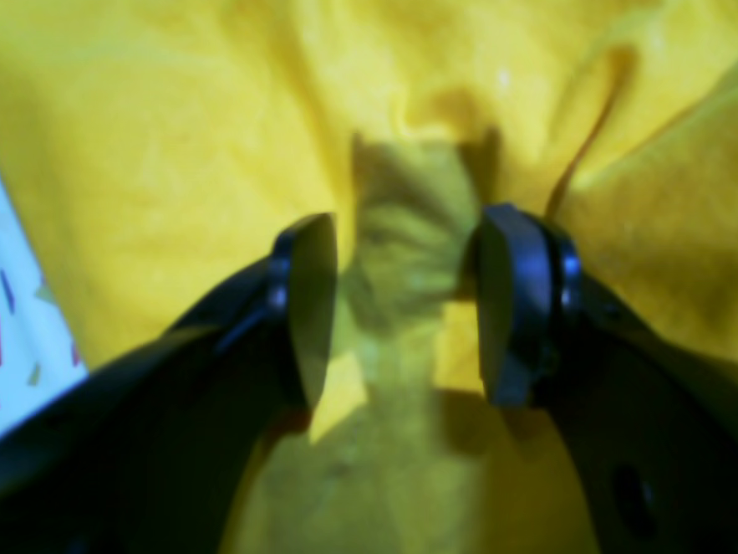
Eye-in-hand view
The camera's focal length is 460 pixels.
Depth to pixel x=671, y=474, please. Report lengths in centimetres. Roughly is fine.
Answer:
6 centimetres
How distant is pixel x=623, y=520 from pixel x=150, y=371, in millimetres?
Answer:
78 millimetres
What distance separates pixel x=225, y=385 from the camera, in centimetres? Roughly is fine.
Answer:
8 centimetres
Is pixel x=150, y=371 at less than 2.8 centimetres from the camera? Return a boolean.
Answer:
false
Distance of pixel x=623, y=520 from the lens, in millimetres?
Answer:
71 millimetres
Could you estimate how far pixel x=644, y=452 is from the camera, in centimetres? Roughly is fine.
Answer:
6 centimetres
